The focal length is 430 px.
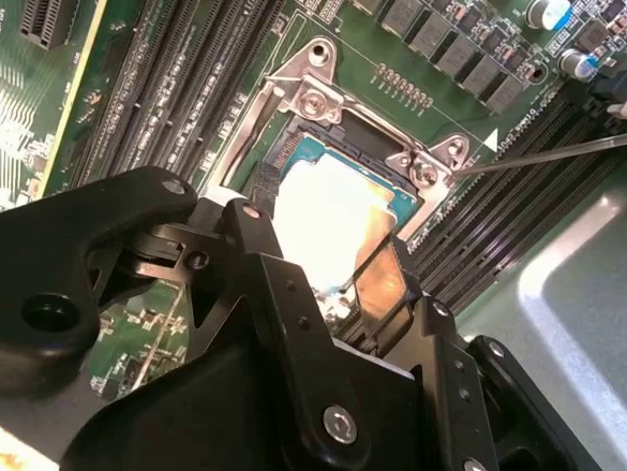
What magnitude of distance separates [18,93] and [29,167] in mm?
25

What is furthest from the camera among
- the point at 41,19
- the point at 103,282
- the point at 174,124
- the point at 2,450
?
the point at 174,124

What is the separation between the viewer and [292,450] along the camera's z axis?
2.38 inches

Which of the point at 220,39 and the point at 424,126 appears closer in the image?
the point at 220,39

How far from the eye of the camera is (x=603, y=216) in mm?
161

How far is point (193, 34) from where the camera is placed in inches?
4.66

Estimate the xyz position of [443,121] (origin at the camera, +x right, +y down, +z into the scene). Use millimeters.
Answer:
(43, -37, 140)

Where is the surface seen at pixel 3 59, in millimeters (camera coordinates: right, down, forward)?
(-90, -51, 121)

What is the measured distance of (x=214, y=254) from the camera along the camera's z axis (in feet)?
0.34

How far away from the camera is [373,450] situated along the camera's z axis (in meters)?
0.07

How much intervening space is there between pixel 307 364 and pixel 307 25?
0.315 feet

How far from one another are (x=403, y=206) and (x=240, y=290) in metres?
0.08

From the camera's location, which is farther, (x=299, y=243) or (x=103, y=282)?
(x=299, y=243)

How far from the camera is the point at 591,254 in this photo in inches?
6.32

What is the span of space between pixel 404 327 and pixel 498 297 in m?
0.08

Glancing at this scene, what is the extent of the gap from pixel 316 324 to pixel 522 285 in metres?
0.13

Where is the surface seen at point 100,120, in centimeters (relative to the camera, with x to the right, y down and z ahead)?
(-6.5, -3.5, 12.8)

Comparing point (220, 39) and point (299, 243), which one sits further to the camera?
point (299, 243)

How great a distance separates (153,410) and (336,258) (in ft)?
0.33

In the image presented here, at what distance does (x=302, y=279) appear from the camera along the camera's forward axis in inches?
3.60

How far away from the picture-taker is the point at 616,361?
0.14 metres

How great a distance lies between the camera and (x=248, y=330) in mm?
82

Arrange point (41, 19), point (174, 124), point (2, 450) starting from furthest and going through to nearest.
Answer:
1. point (174, 124)
2. point (41, 19)
3. point (2, 450)
